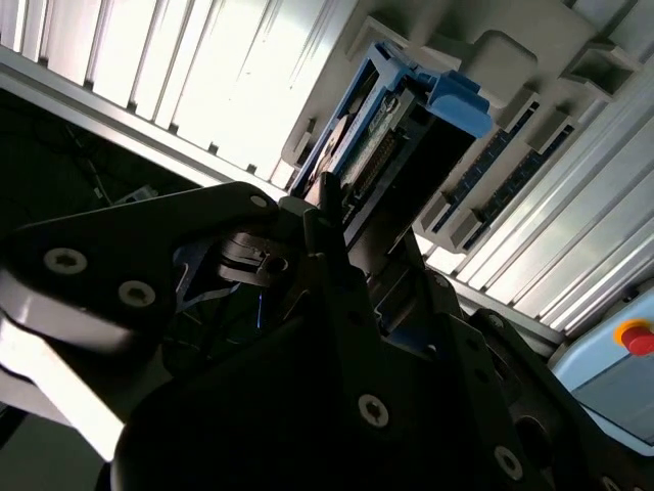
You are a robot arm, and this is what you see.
The surface at (394, 431) and the surface at (46, 269) sit about 6.3 centimetres from each other.
The z-distance from the camera to the surface at (531, 216) is 39.8 centimetres.
The camera sees the surface at (46, 269) at a depth of 6.6 centimetres.
How much farther the surface at (266, 92) is than the surface at (394, 431) from the camera: 28.7 centimetres.
The segment joining the surface at (266, 92) and the surface at (291, 152) has a length of 5.6 centimetres.
The camera is separated from the surface at (206, 108) by 36.1 centimetres.
